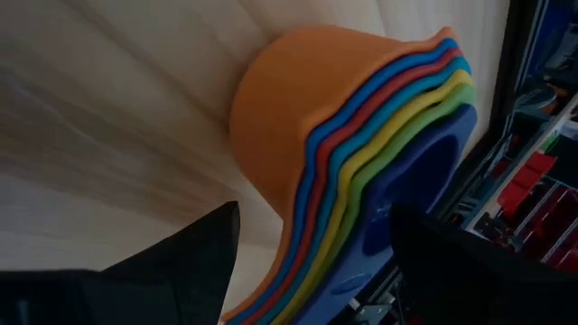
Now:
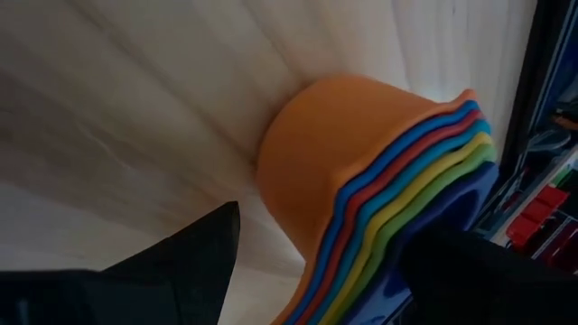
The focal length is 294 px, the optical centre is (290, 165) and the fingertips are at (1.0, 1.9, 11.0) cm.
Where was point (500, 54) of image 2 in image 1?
[483, 8]
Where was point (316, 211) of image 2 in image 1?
[288, 165]
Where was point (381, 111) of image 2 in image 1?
[352, 53]
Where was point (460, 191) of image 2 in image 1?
[436, 136]
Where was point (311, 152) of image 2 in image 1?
[280, 104]
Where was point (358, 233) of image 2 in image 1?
[332, 182]
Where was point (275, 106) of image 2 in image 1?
[243, 65]
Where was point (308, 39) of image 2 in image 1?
out of view
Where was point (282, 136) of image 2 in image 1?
[250, 91]
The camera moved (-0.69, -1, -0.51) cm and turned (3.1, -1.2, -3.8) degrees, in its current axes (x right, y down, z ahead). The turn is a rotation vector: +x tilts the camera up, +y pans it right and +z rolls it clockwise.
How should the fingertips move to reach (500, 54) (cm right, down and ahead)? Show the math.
Match in image 1: (483, 8)
Lens distortion: small, but the parallax is too slight for a reliable depth
Depth by eye ≈ 22.0 cm
Right of the camera ≈ 16.0 cm
Down from the camera ≈ -8.4 cm
Offset = (right, down, depth) - fingertips = (16.0, -8.4, 22.0) - (1.0, 1.9, 11.0) = (15.0, -10.3, 11.0) cm
Is that point where the fingertips would close? no
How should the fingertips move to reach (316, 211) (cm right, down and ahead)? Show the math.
Match in image 1: (288, 165)
Lens distortion: small
Corrected for the turn = (288, 165) rotated by (-3.1, 1.2, 3.8) degrees = (294, 181)
Disparity in y = 181 - 211 = -30 px
Pixels from centre = 181 - 165 = 16 px
Depth = (focal length · move down - pixels from centre · move ahead) / disparity = (294 · (-1) - 16 · (-0.51)) / (-30) = (-294 - (-8.16)) / (-30) = -285.84 / (-30) = 9.5 cm
Right of the camera = (x - centre x) · depth / focal length = (316 - 290) · 9.5 / 294 = 0.8 cm
Down from the camera = (y - centre y) · depth / focal length = (211 - 165) · 9.5 / 294 = 1.5 cm
Offset = (right, down, depth) - fingertips = (0.8, 1.5, 9.5) - (1.0, 1.9, 11.0) = (-0.2, -0.4, -1.5) cm
Is that point where the fingertips would close? yes
